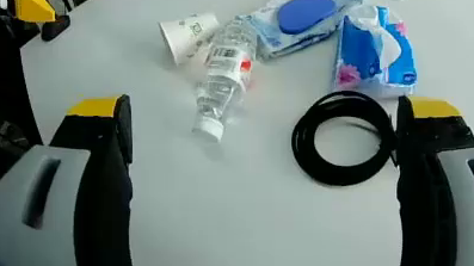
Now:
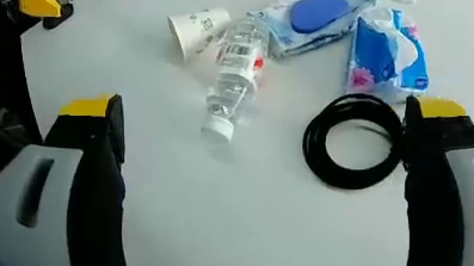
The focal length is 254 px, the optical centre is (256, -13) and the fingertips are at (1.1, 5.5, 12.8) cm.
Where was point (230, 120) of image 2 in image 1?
[219, 120]
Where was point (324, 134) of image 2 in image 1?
[312, 131]
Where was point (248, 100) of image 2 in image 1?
[236, 101]
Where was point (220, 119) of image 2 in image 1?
[209, 120]
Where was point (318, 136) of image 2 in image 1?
[306, 134]
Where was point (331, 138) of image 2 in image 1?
[319, 136]
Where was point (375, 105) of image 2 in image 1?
[362, 102]
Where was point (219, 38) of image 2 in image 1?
[208, 43]
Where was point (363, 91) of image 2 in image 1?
[350, 88]
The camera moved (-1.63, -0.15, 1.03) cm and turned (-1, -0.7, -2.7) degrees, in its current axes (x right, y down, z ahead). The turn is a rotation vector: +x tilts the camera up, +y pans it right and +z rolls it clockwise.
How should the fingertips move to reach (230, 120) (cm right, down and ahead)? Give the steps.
In image 1: (219, 120)
Lens distortion: too large to triangulate
Depth ≈ 24.4 cm
Right of the camera ≈ -2.8 cm
Down from the camera ≈ 14.2 cm
Offset = (right, down, depth) - fingertips = (-2.8, 14.2, 24.4) - (1.1, 5.5, 12.8) = (-3.9, 8.7, 11.6) cm
Between the fingers? no
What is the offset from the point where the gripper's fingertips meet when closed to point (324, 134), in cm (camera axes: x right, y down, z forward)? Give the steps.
In image 1: (312, 131)
Lens distortion: too large to triangulate
Depth ≈ 23.4 cm
Right of the camera ≈ 7.3 cm
Down from the camera ≈ 15.8 cm
Offset = (right, down, depth) - fingertips = (7.3, 15.8, 23.4) - (1.1, 5.5, 12.8) = (6.2, 10.3, 10.6) cm
Between the fingers? no
